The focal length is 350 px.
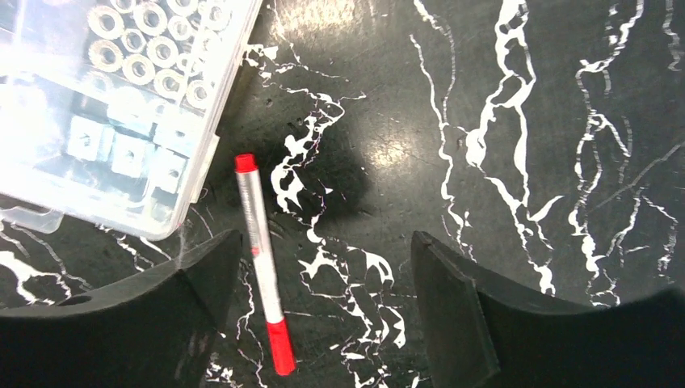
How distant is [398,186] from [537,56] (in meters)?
0.098

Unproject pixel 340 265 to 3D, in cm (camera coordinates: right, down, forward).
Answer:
(-0.2, 4.0, 20.9)

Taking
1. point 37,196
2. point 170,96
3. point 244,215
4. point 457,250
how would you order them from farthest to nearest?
point 457,250 > point 244,215 > point 170,96 > point 37,196

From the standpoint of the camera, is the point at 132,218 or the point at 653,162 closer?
the point at 132,218

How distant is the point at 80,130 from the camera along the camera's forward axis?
158 mm

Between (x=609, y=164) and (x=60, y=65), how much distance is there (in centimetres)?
29.0

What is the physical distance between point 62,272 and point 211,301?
136 mm

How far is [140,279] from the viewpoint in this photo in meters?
0.092

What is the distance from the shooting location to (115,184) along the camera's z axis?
166 mm

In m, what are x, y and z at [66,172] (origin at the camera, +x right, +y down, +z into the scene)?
(-0.129, -0.012, 0.161)

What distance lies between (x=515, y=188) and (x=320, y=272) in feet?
0.412

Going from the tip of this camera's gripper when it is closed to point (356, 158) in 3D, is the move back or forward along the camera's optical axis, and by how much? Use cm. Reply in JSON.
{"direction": "forward", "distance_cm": 3.8}

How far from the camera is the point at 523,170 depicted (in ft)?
0.663

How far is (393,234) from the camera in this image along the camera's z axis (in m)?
0.206

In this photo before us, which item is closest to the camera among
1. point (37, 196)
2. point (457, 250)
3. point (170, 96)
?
point (37, 196)

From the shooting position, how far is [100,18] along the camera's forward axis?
0.147 m

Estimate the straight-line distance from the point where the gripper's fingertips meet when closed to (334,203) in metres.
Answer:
0.047

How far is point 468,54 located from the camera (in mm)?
176

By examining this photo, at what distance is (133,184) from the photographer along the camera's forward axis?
16.7cm

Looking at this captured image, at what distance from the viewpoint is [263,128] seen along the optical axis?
6.92 inches

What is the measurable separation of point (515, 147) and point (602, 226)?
87 mm

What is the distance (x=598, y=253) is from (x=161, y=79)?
10.89 inches

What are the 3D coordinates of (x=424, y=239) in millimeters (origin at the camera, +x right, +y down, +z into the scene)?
(30, 16, 131)

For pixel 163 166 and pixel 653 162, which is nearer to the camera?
pixel 163 166

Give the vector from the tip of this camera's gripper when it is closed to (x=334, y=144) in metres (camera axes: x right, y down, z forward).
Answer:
(0.003, -0.045, 0.034)

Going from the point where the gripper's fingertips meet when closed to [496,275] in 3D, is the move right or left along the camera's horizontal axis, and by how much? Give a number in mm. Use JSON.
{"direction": "right", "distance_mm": 48}

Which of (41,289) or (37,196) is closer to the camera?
(37,196)
